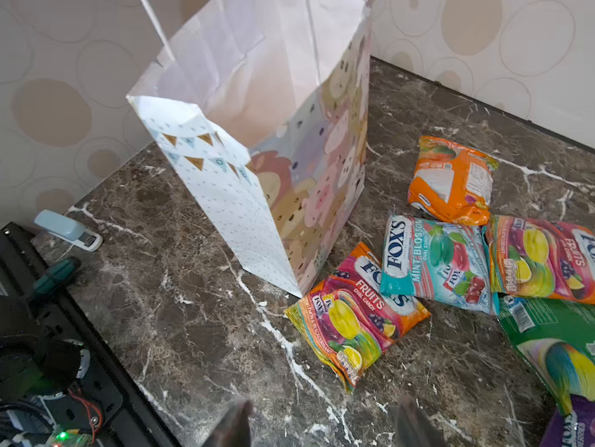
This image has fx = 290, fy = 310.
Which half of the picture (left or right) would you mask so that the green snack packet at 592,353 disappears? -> right
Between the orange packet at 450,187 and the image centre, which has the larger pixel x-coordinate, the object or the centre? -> the object
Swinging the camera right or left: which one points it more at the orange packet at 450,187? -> right
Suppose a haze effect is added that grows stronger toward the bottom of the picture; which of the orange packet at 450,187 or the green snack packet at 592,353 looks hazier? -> the green snack packet
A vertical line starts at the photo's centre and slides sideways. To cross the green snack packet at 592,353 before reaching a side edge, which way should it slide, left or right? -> right
